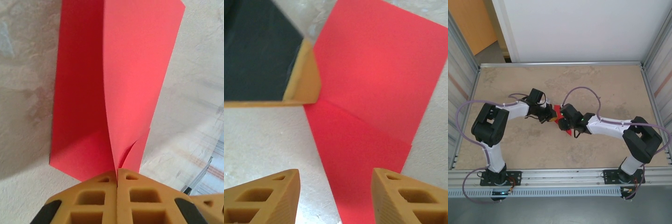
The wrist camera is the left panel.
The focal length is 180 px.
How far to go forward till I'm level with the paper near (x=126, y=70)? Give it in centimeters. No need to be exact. 3
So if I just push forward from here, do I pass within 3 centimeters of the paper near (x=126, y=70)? no
